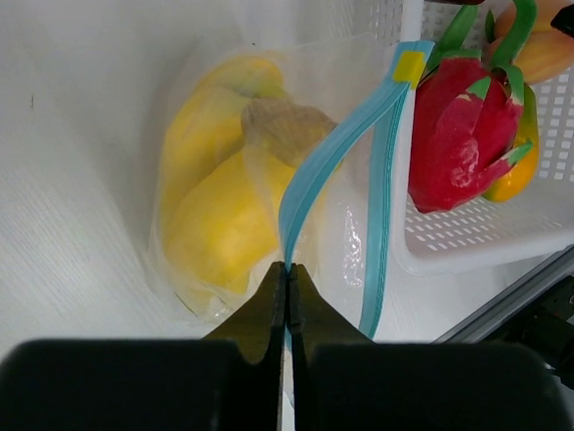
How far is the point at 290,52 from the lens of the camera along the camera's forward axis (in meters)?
0.302

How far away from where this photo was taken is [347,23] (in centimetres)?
31.5

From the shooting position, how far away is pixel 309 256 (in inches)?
14.01

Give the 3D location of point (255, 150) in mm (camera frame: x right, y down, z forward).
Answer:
(-18, -37, 225)

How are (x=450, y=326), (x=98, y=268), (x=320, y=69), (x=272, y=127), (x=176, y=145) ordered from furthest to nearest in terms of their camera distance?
1. (x=450, y=326)
2. (x=320, y=69)
3. (x=98, y=268)
4. (x=176, y=145)
5. (x=272, y=127)

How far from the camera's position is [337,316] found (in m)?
0.092

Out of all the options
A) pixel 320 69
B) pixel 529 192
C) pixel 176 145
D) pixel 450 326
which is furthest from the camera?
pixel 450 326

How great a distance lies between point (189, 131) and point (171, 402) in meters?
0.242

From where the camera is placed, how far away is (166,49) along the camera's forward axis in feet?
0.877

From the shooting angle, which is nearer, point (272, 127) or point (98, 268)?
point (272, 127)

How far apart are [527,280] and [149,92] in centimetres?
51.9

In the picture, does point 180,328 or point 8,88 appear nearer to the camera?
point 8,88

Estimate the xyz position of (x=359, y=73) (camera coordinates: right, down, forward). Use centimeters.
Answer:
(6.0, -11.8, 32.5)

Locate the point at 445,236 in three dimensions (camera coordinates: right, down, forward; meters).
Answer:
(0.131, 0.017, 0.320)

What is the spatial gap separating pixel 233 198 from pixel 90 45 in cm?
13.6

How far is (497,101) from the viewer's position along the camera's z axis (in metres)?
0.277

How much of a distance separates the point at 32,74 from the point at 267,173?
15.9 centimetres

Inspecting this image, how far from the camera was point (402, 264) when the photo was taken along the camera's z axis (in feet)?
0.884

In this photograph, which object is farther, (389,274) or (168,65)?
(389,274)

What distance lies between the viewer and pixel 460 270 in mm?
296

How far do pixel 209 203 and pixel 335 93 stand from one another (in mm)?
156

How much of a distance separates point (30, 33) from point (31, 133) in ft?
0.193

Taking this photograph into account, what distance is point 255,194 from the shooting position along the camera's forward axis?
9.02 inches
